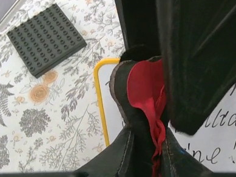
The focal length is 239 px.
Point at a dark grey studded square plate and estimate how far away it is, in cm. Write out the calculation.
Position in the image: (47, 39)
Opposite edges: (20, 56), (71, 22)
Size in the image = sqrt((71 - 20)^2 + (56 - 22)^2) = 61 px
True size ≈ 12.8 cm
Depth = focal length * true size / size in the image = 239 * 12.8 / 61 = 50.2 cm
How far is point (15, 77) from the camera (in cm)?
50.0
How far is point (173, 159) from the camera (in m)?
0.090
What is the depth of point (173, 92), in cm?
9.5
